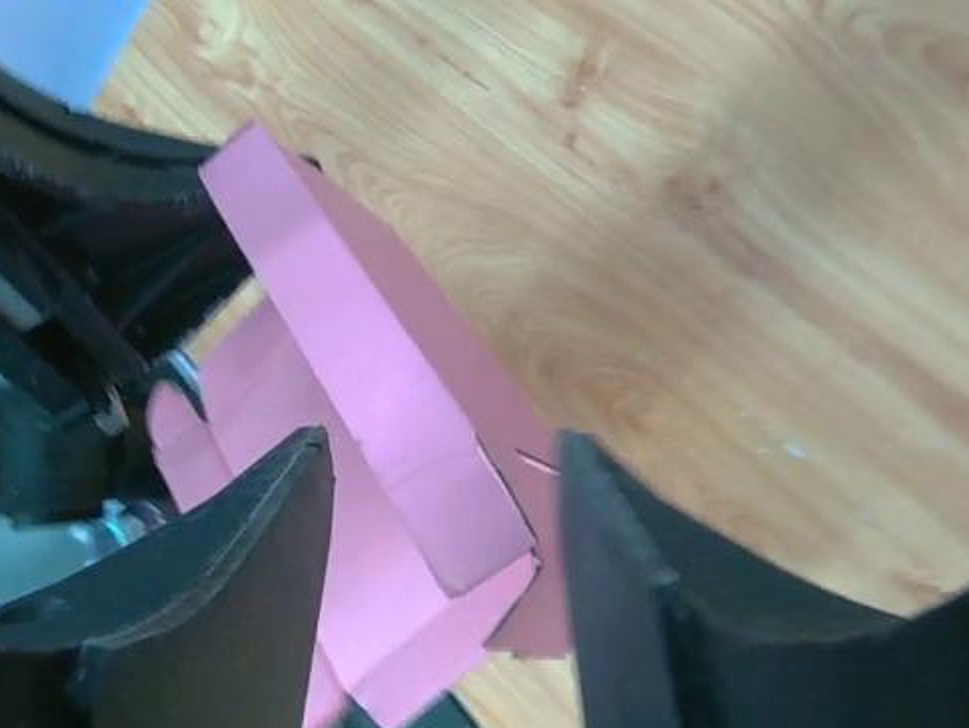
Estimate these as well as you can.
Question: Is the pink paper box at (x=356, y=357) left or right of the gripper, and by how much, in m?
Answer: left by 0.015

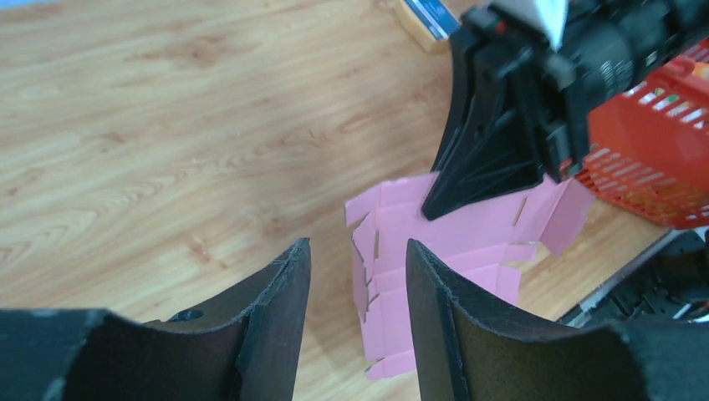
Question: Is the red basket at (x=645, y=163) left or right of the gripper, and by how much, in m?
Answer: right by 0.342

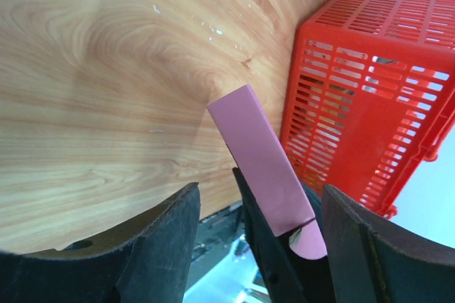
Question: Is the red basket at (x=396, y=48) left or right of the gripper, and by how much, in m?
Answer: right by 0.166

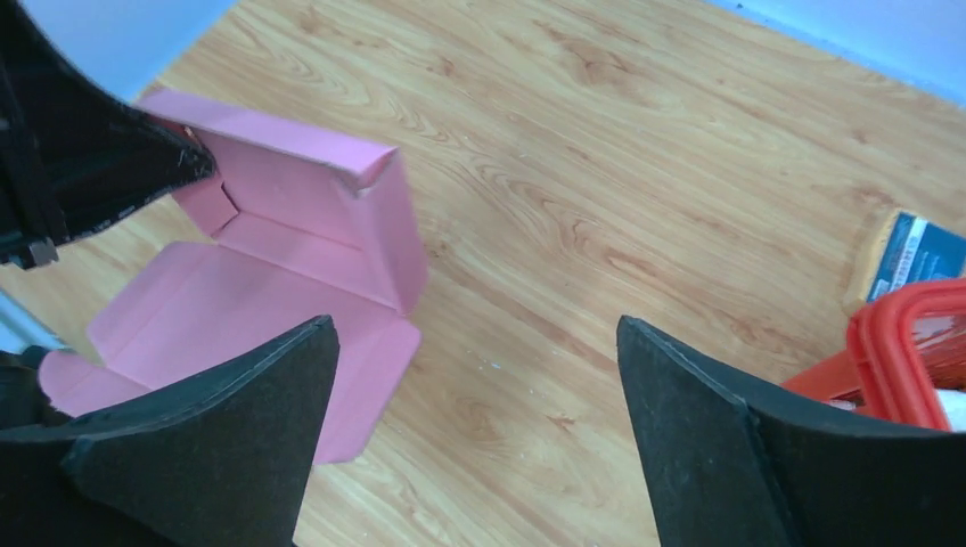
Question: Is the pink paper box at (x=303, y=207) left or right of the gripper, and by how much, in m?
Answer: left by 0.082

